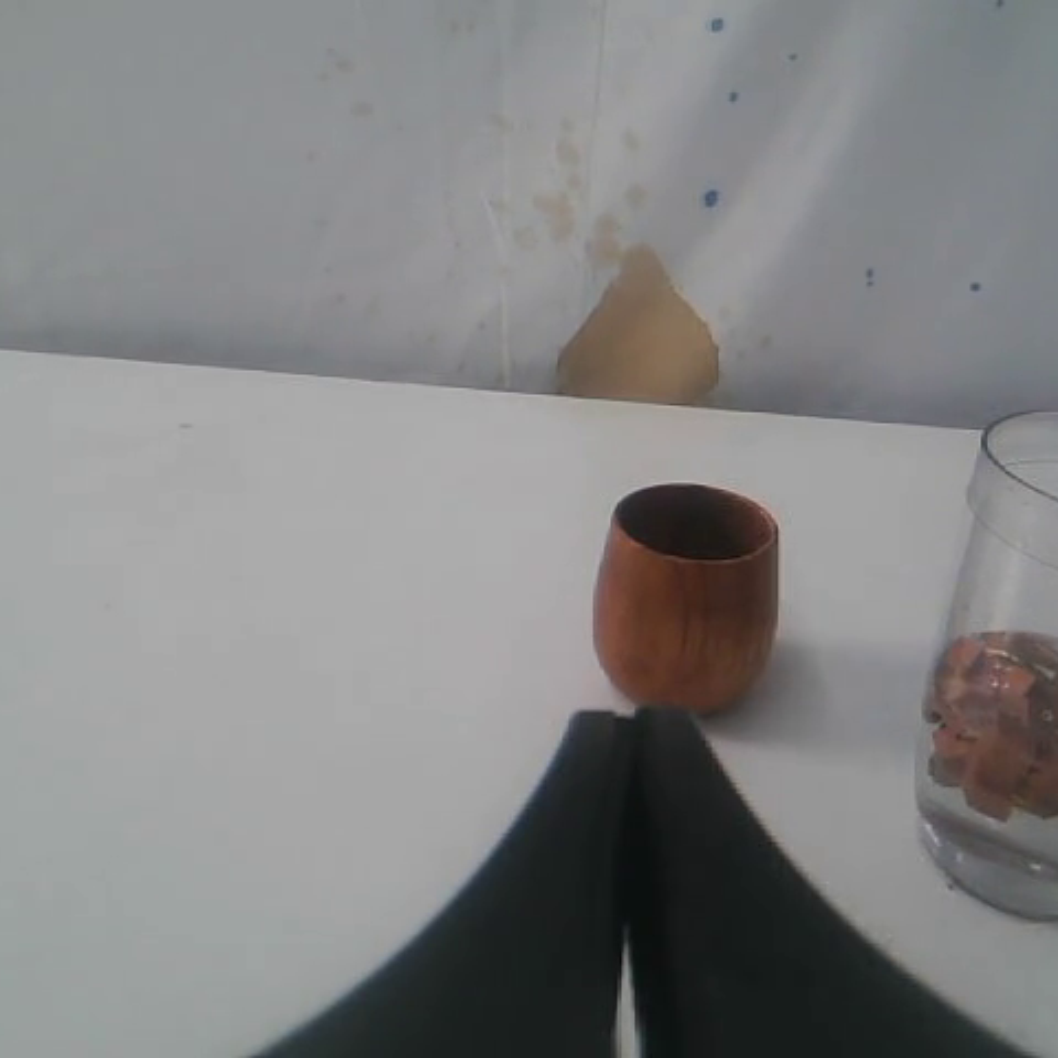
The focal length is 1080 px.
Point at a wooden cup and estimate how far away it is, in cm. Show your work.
Pixel: (688, 574)
Edges: (596, 598), (776, 598)
Span in the image = 776 − 596 = 180 px
Physical span ≈ 7.0 cm
Distance from the camera = focal length × physical span ÷ span in the image = 1080 × 7.0 ÷ 180 = 42.0 cm
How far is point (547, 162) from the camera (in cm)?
70.9
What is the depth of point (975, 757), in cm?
33.1
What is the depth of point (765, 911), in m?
0.077
